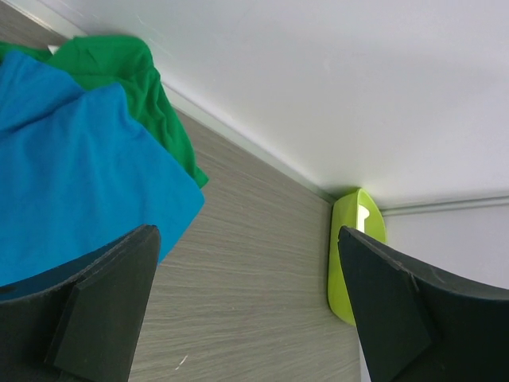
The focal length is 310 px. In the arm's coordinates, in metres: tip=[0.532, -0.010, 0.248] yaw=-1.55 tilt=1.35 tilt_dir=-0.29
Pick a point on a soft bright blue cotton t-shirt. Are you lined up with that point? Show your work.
Soft bright blue cotton t-shirt: pixel (87, 177)
Where the gripper would land if it went straight down: (43, 260)
Error right in the picture ~ -0.006 m (measured in the arm's xy plane; from this camera angle, the point appears right of the landing spot)
Error up in the picture ~ 0.062 m
Picture right, in the arm's axes = (cos(yaw), sin(yaw)) = (cos(-1.55), sin(-1.55)) = (0.021, -1.000)
Picture up, in the arm's axes = (-sin(yaw), cos(yaw)) = (1.000, 0.021)
Move = error right * picture right + error up * picture up = -0.006 * (0.021, -1.000) + 0.062 * (1.000, 0.021) = (0.062, 0.007) m
Target = tip + move = (0.532, -0.010) + (0.062, 0.007) = (0.594, -0.003) m
Length of the move = sqrt(0.062**2 + 0.007**2) = 0.062 m
Lined up (within 0.02 m)? 0.062 >= 0.02, so no
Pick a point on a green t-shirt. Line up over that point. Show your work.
Green t-shirt: pixel (98, 61)
Where the gripper would land if it went straight down: (43, 260)
Error right in the picture ~ 0.001 m
Error up in the picture ~ 0.203 m
Picture right, in the arm's axes = (cos(yaw), sin(yaw)) = (cos(-1.55), sin(-1.55)) = (0.021, -1.000)
Picture up, in the arm's axes = (-sin(yaw), cos(yaw)) = (1.000, 0.021)
Move = error right * picture right + error up * picture up = 0.001 * (0.021, -1.000) + 0.203 * (1.000, 0.021) = (0.203, 0.003) m
Target = tip + move = (0.532, -0.010) + (0.203, 0.003) = (0.735, -0.007) m
Length of the move = sqrt(0.203**2 + 0.003**2) = 0.203 m
Lined up before the move (within 0.02 m)? 0.203 >= 0.02, so no
